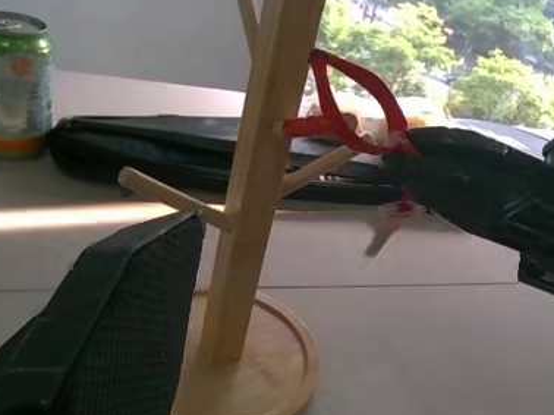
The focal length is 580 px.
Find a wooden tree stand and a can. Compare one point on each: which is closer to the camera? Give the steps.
Wooden tree stand: pixel (270, 128), depth ≈ 24.2 cm
Can: pixel (8, 84), depth ≈ 44.3 cm
Depths: 24.2 < 44.3
Answer: wooden tree stand
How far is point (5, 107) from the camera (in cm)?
44.9
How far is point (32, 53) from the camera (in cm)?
44.2
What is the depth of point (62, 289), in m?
0.069
